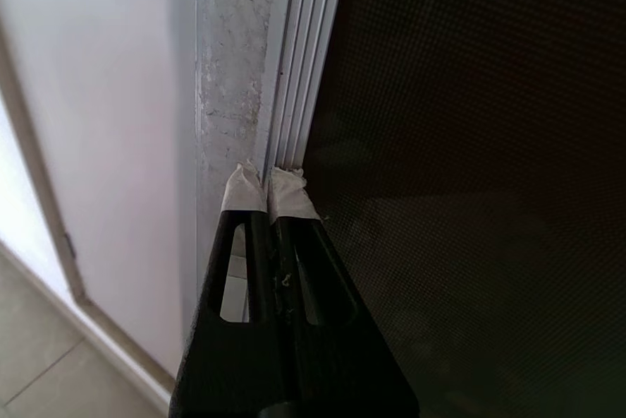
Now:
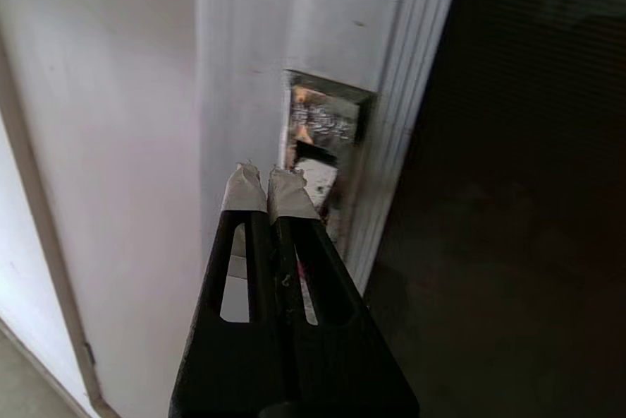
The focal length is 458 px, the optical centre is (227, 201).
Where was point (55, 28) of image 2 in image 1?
out of view
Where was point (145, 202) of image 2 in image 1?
[120, 39]
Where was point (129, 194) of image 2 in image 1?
[102, 32]
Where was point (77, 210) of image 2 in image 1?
[45, 68]
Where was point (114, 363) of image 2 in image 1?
[95, 254]
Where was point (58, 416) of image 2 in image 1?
[42, 314]
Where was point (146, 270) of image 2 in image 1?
[124, 131]
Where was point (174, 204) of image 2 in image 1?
[154, 34]
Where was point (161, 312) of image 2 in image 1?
[142, 182]
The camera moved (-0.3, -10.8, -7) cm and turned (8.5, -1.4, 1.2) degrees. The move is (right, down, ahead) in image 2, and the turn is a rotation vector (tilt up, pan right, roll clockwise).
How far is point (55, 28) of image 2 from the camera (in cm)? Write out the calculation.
Same point in image 1: out of view, so can't triangulate
Depth ≈ 56.8 cm
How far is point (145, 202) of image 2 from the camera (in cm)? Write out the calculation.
Same point in image 1: (120, 39)
Lens distortion: small
With the camera's turn undone = (120, 39) rotated by (-8.5, 1.4, -1.2) degrees = (133, 115)
Parallax in y = 115 - 202 = -87 px
Pixels from centre = 115 - 201 = -86 px
Depth = (focal length × move down - pixels from centre × move ahead) / parallax = (458 × (-10.8) - (-86) × (-7)) / (-87) = (-4946.4 - 602) / (-87) = -5548.4 / (-87) = 63.8 cm
